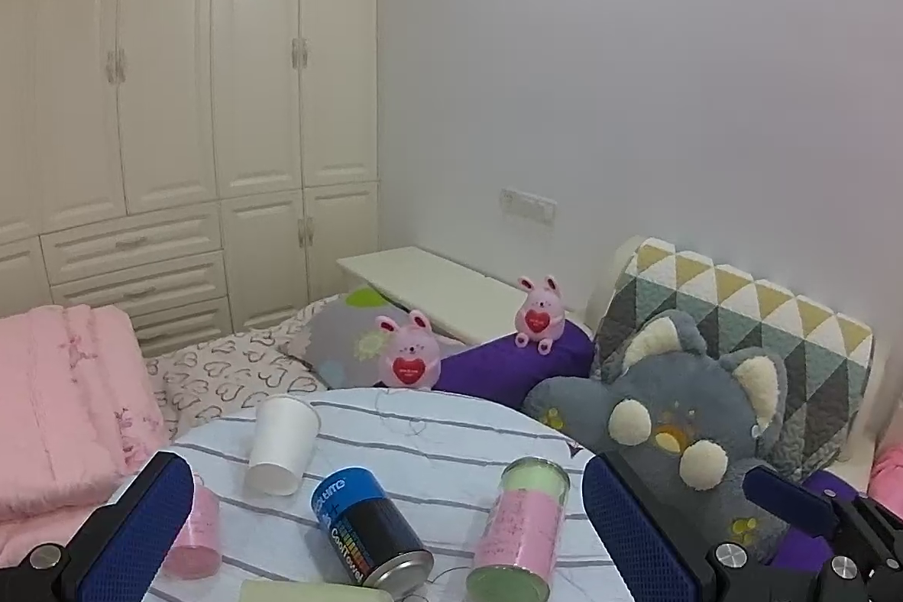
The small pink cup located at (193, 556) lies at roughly thirty-two centimetres from the camera.
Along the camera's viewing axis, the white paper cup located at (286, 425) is forty-five centimetres out.
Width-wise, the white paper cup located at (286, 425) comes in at six centimetres.
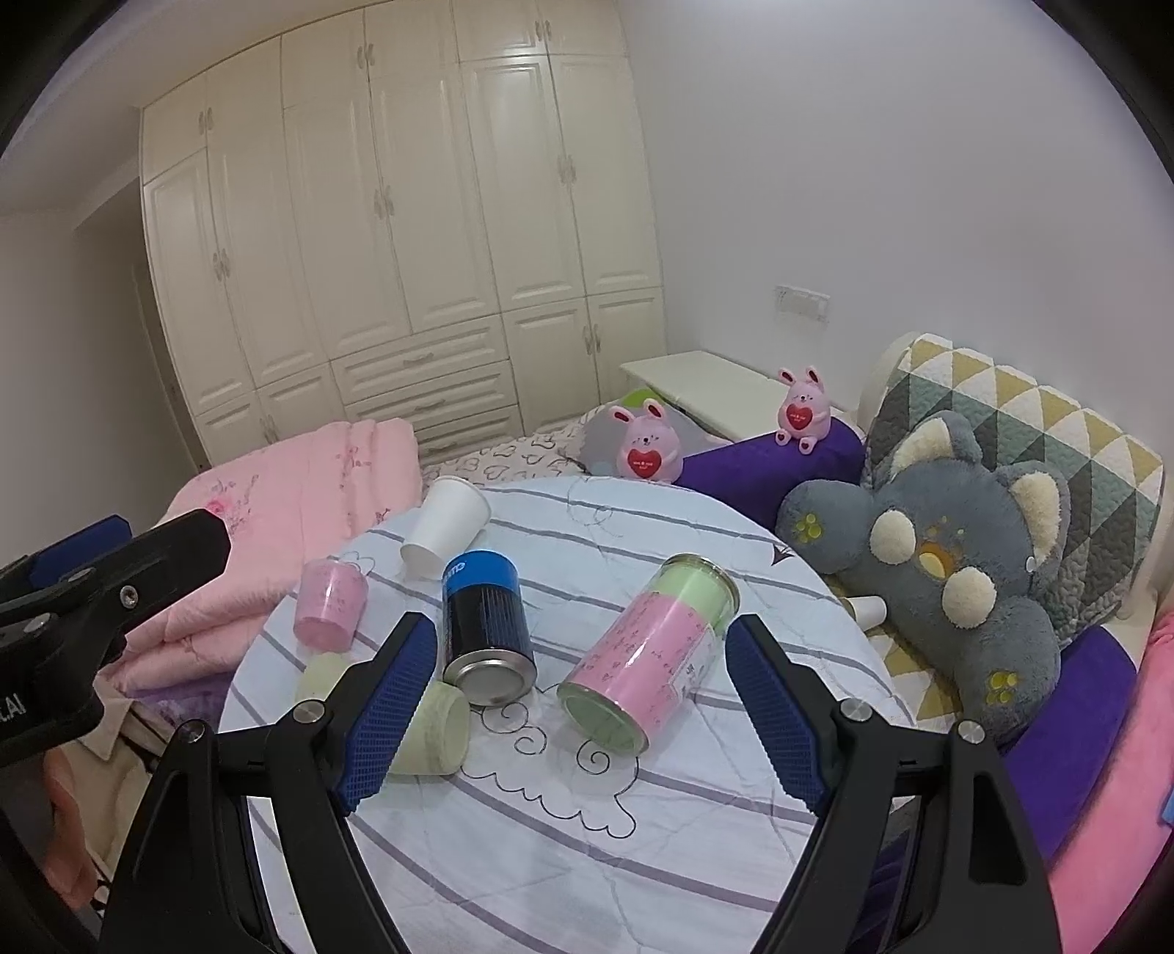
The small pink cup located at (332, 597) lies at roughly thirty-four centimetres from the camera.
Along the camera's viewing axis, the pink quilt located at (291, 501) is ninety-eight centimetres out.
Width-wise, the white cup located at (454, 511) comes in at six centimetres.
